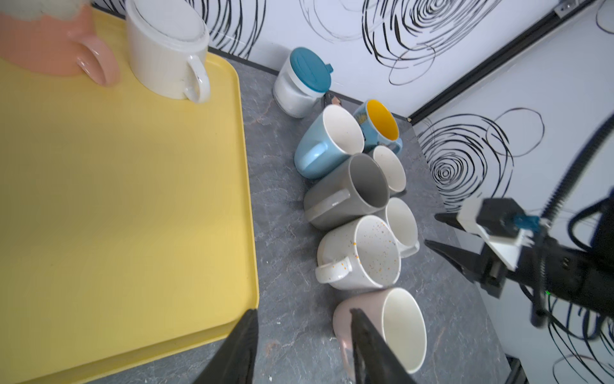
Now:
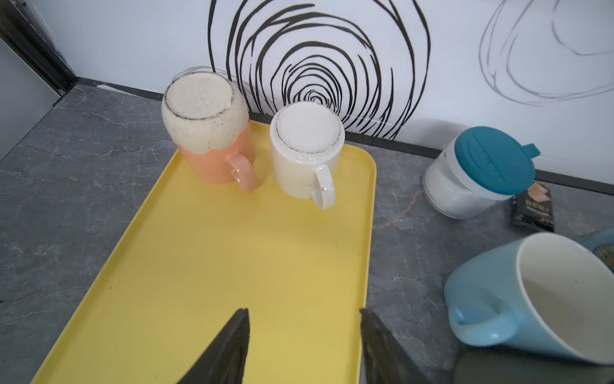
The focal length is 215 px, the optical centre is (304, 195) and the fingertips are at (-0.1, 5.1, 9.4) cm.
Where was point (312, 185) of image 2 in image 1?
[185, 79]
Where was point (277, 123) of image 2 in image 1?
[136, 3]
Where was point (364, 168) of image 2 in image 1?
[228, 74]
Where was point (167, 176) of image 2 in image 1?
out of view
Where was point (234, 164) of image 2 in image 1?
[87, 44]
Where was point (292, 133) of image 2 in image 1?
[156, 16]
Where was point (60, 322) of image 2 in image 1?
out of view
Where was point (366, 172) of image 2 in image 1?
[230, 78]
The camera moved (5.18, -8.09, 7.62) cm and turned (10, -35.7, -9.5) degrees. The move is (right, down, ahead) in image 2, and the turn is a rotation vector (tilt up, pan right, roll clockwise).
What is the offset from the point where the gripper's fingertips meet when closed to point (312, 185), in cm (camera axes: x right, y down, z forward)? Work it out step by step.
Match in image 1: (185, 79)
Lens distortion: small, but non-square pixels can throw off triangulation
Estimated depth ≈ 24.9 cm
Right of the camera = (x - centre x) × depth / focal length = (312 - 304) × 24.9 / 215 = 0.9 cm
Down from the camera = (y - centre y) × depth / focal length = (185 - 195) × 24.9 / 215 = -1.2 cm
Offset = (right, down, depth) - fingertips = (0.9, -1.2, 24.9) - (-0.1, 5.1, 9.4) = (1.0, -6.3, 15.5) cm
If I closed now, would that point be between the fingertips? no
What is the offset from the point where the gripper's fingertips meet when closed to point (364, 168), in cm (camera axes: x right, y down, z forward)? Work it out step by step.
Match in image 1: (228, 74)
Lens distortion: small, but non-square pixels can throw off triangulation
Estimated depth ≈ 30.7 cm
Right of the camera ≈ 8.6 cm
Down from the camera ≈ -3.7 cm
Offset = (right, down, depth) - fingertips = (8.6, -3.7, 30.7) - (-0.1, 5.1, 9.4) = (8.7, -8.8, 21.3) cm
If I closed now, would that point be between the fingertips? no
